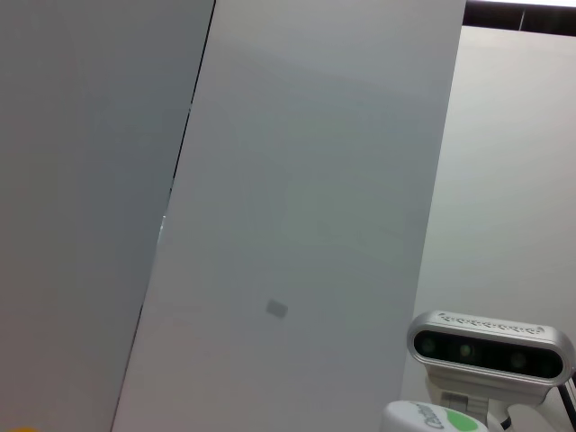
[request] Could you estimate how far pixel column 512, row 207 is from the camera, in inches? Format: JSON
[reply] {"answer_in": 90.8}
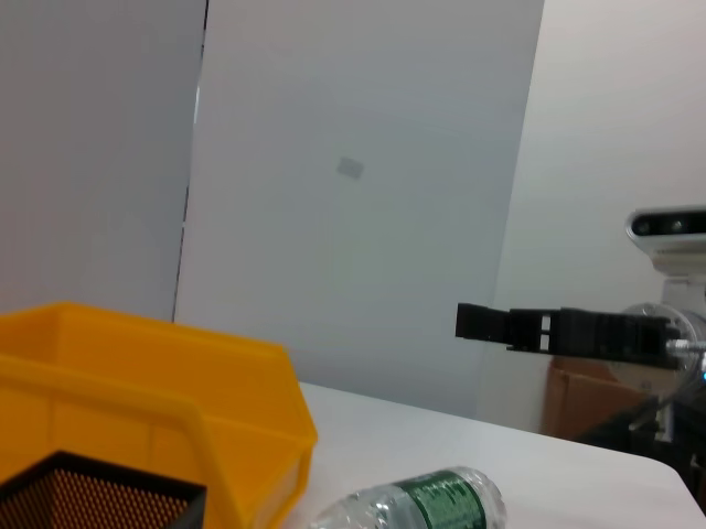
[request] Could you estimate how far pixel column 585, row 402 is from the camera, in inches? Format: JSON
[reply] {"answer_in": 99.1}
